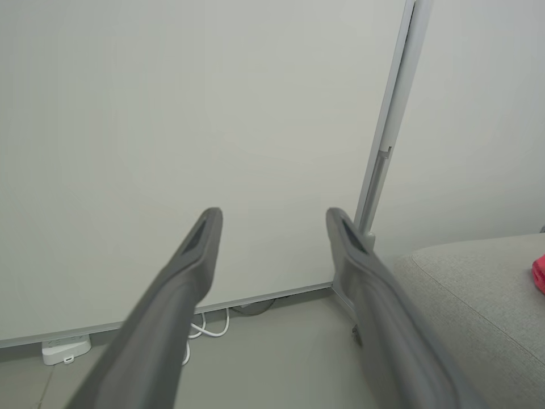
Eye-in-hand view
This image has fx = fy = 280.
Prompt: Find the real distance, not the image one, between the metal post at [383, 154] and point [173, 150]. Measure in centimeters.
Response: About 53.5 cm

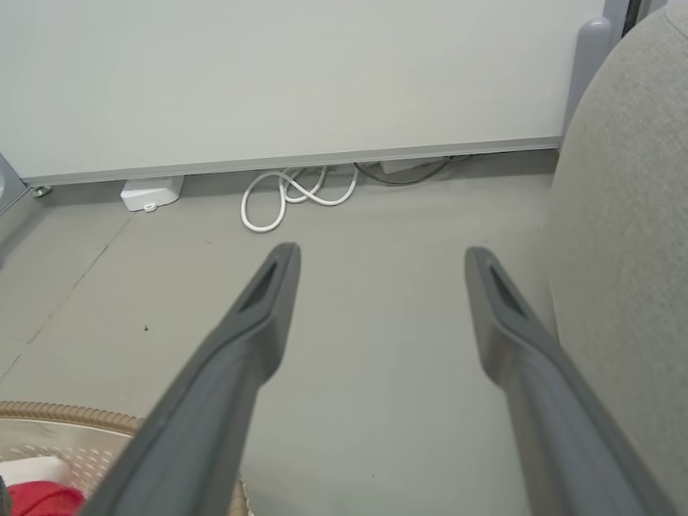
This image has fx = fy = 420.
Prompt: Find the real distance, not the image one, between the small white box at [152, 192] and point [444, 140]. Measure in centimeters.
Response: About 52.4 cm

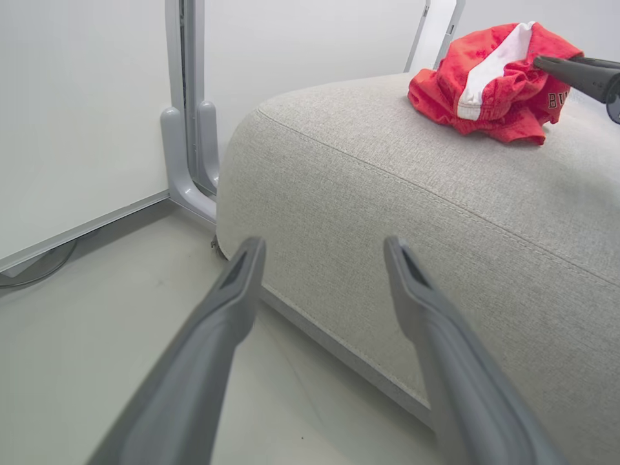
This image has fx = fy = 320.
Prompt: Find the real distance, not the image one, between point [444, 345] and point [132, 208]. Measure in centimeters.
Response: About 66.8 cm

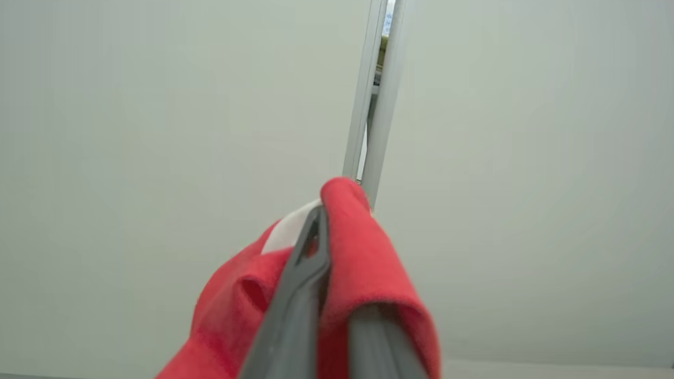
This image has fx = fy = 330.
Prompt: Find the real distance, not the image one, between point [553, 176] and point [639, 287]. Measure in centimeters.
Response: About 45.7 cm

